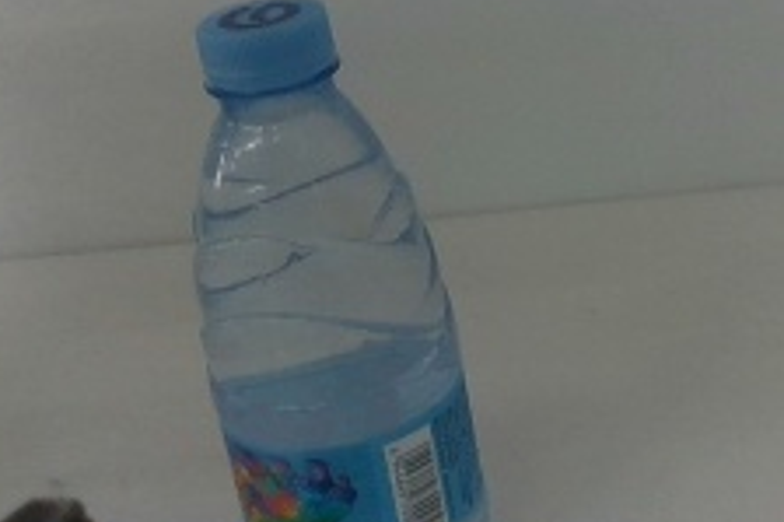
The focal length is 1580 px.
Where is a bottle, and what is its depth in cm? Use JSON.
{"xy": [334, 341], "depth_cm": 38.3}
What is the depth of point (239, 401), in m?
0.397
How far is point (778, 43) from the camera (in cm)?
62.2
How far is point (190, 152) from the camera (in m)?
0.670
